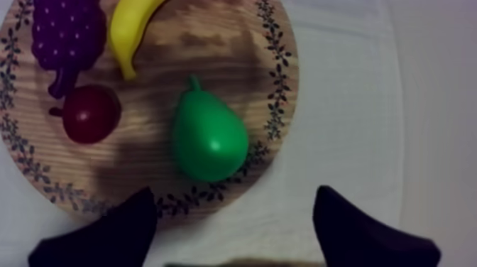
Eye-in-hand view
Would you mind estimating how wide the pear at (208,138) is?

6.7 cm.

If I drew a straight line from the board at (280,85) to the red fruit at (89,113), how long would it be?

17.7 cm.

